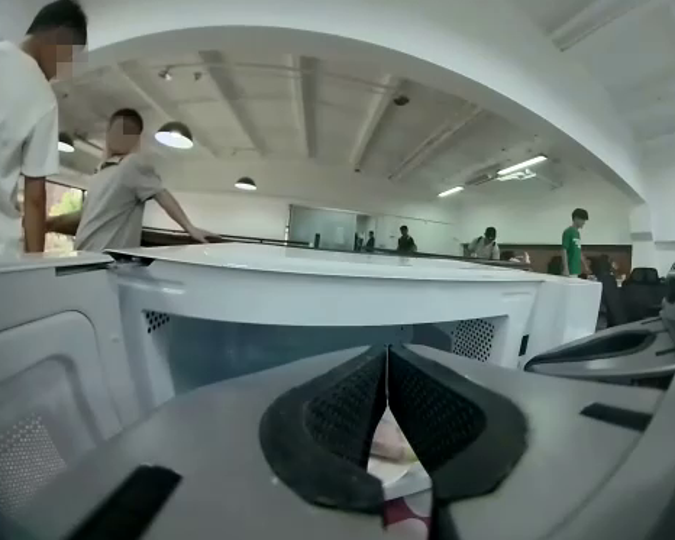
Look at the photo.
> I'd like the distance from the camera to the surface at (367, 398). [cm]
9.5 centimeters, roughly.
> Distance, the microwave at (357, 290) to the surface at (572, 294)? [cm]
Somewhere around 20.3 centimeters.
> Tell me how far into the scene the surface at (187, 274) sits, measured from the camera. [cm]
Roughly 12.1 centimeters from the viewpoint.
